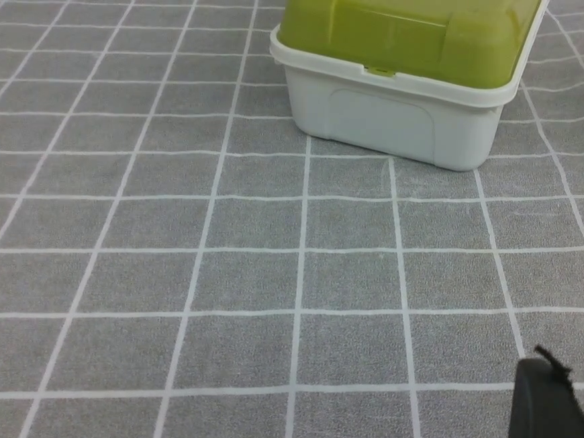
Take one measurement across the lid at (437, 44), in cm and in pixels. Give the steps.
Physical size ≈ 11.9 cm
Edge pixels: (284, 44), (523, 44)
Size in pixels = 523 - 284 = 239 px
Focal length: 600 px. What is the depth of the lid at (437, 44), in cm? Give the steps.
Depth = focal length × physical size / size in pixels = 600 × 11.9 / 239 = 29.9 cm
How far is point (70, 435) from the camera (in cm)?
21.0
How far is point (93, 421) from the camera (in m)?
0.214
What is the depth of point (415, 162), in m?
0.341
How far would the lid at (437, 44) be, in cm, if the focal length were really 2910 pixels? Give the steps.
Depth = focal length × physical size / size in pixels = 2910 × 11.9 / 239 = 144.9 cm
